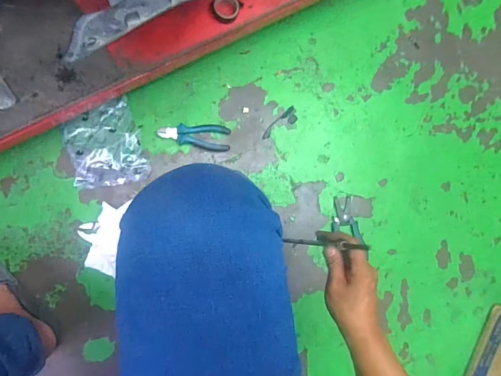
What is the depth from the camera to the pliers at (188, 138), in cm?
74.2
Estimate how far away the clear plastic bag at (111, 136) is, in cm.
68.6
